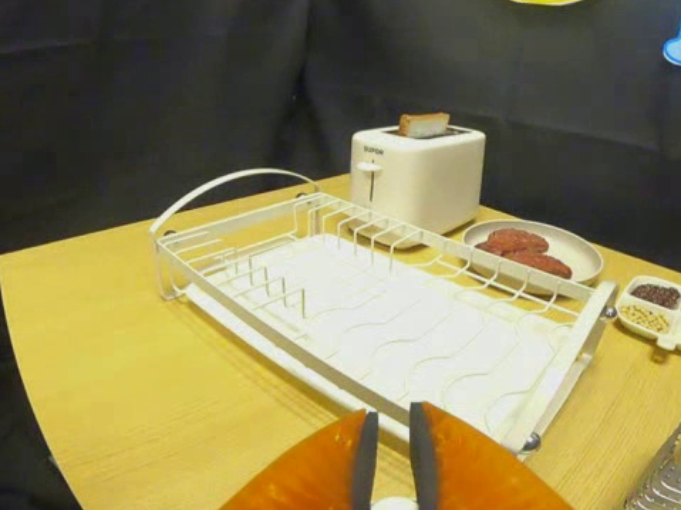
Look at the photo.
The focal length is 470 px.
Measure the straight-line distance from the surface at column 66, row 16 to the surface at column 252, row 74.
47.3 cm
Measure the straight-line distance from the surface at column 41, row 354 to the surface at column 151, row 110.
69.5 cm
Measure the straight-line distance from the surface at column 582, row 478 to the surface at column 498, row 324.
21.0 cm
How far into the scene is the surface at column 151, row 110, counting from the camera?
89.0 cm
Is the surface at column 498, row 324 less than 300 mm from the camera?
No
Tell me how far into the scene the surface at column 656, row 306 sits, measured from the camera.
46.8 cm
